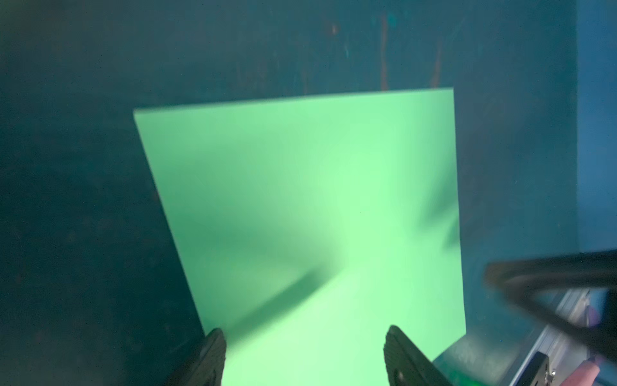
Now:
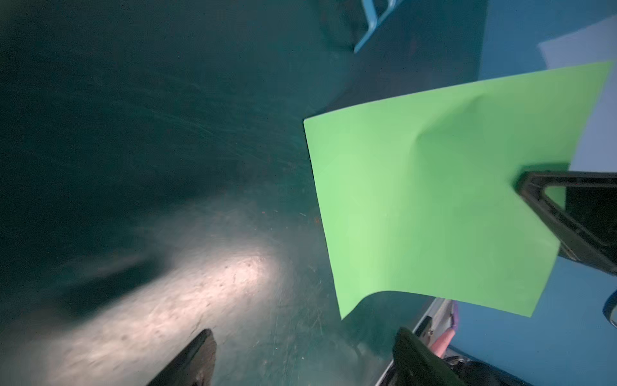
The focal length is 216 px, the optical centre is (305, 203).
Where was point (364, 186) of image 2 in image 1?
[313, 222]
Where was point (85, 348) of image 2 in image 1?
out of view
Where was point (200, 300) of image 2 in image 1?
out of view
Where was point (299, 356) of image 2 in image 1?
out of view
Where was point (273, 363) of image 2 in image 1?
out of view
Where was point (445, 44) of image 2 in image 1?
out of view
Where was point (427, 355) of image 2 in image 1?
on the gripper
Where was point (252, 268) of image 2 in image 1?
out of view
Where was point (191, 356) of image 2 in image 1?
on the gripper
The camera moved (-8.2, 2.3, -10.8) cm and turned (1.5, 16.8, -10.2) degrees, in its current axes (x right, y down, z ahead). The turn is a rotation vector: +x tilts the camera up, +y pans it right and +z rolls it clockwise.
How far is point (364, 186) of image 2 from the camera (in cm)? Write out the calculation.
Same point in image 1: (313, 222)
Lens distortion: small
Without the rotation = (313, 222) rotated by (-1.5, -16.8, 10.2) degrees = (244, 224)
Parallax in x = 244 - 364 = -120 px
Pixels from centre = 244 - 305 = -61 px
Depth = (focal length * move right - pixels from centre * move ahead) / parallax = (216 * (-8.2) - (-61) * (-10.8)) / (-120) = (-1771.2 - 658.8) / (-120) = -2430 / (-120) = 20.2 cm
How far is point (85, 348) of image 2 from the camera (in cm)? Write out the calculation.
Same point in image 1: out of view, so can't triangulate
Depth ~ 9.8 cm
